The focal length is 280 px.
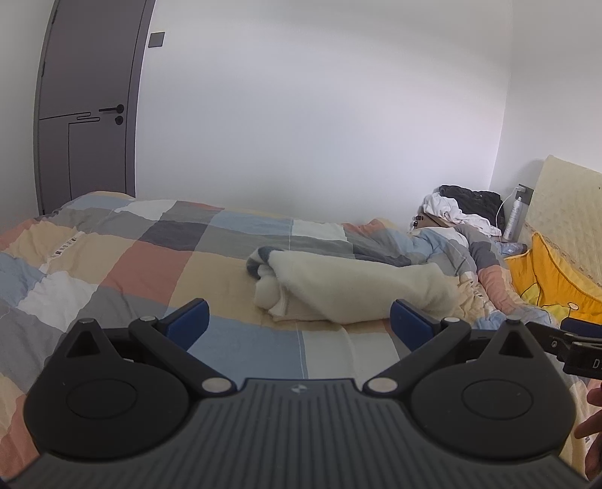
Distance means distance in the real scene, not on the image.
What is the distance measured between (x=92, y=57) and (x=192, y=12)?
0.662m

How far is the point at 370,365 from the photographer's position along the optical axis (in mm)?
427

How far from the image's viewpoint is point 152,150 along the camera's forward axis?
1.286m

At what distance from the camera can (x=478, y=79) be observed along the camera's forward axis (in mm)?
1165

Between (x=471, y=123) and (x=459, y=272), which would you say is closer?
(x=459, y=272)

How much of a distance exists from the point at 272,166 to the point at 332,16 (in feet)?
2.731

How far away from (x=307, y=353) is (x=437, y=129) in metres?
1.342

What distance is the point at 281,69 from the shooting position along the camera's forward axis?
1.165 meters

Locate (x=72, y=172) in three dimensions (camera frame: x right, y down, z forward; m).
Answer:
(-1.421, -0.398, 1.286)

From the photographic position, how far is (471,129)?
4.218 ft

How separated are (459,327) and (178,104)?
1475 millimetres

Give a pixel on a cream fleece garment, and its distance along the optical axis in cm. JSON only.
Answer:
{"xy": [349, 289], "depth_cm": 49.7}

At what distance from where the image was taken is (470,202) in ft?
4.137

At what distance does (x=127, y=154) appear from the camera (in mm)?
1281

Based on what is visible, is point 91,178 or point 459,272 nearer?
point 459,272

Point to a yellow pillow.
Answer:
(553, 278)

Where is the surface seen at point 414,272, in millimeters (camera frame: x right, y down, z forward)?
(240, 76, 564)

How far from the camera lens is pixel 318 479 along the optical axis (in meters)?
0.034

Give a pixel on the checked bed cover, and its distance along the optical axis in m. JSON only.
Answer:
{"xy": [143, 263], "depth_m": 0.599}

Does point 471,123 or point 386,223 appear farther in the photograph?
point 471,123
